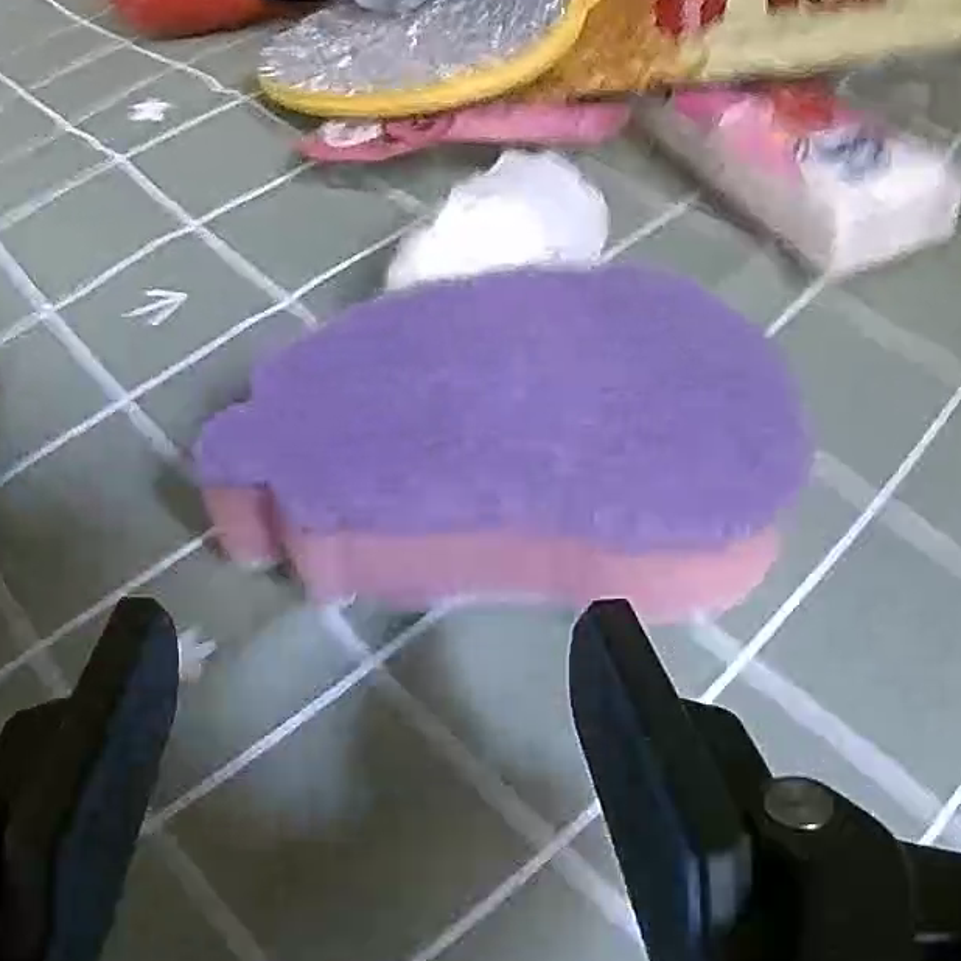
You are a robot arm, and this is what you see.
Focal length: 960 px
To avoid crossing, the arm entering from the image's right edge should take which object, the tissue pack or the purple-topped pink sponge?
The tissue pack
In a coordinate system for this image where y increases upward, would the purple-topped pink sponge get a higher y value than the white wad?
No
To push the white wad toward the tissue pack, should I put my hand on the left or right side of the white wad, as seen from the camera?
Left
